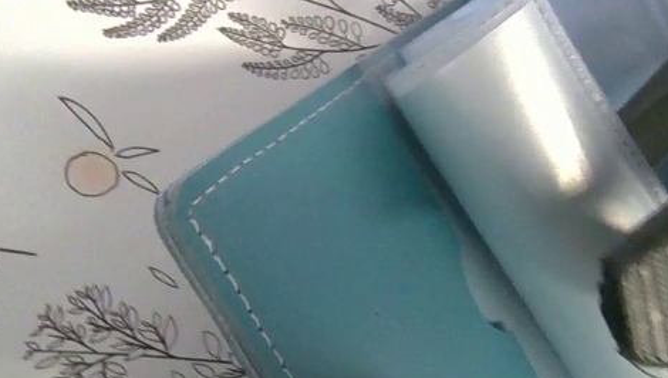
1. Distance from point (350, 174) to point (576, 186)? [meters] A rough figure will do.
roughly 0.04 meters
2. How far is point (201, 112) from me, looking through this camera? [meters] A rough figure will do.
Estimated at 0.12 meters.
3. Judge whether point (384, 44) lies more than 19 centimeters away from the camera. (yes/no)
No.
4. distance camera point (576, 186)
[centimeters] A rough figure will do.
I'd estimate 10 centimeters.
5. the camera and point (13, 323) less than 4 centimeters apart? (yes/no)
No.
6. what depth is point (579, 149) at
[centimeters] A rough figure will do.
Around 10 centimeters.
